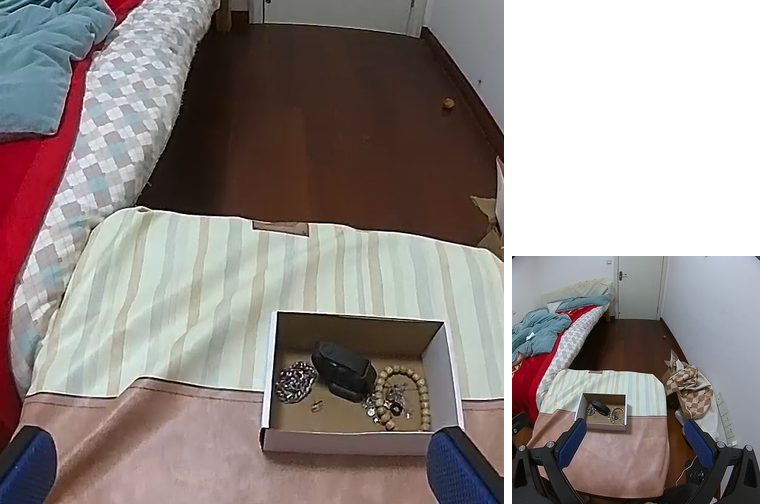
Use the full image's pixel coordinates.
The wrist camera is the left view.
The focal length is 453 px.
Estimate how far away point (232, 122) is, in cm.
150.8
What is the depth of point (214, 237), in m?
0.578
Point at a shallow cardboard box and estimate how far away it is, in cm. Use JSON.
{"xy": [446, 380], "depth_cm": 39.9}
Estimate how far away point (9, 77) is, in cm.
64.8
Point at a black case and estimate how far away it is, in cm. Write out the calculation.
Position in the image: (341, 365)
Edges: (310, 359), (374, 384)
Size in pixels = √((374 − 310)² + (384 − 359)²) = 69 px
Physical size ≈ 6.9 cm
Depth = focal length × physical size ÷ size in pixels = 453 × 6.9 ÷ 69 = 45.3 cm
